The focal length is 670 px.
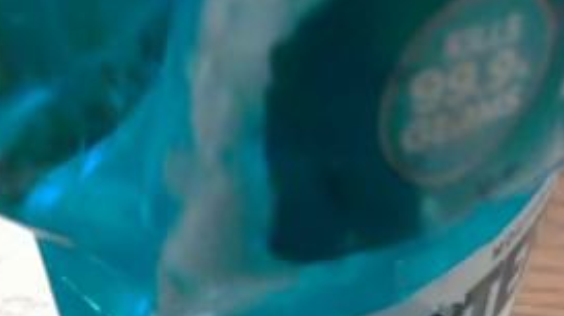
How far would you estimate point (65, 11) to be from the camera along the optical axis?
0.207 feet

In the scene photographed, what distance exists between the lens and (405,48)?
0.218ft

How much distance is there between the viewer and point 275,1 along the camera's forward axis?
0.062 meters

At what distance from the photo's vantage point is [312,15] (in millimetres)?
63

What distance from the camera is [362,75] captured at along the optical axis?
0.211ft

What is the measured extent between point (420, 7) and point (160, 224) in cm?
3.3

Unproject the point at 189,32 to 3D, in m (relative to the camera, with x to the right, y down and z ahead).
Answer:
(-0.008, -0.011, 0.060)

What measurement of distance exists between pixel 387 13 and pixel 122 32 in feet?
0.083

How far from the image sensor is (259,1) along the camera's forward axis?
6.1cm

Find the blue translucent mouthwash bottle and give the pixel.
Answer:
(300, 108)

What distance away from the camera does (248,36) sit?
6.0cm

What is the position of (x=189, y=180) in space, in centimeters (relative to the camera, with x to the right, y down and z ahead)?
(-0.8, 0.2, 5.9)

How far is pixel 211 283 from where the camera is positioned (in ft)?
0.197
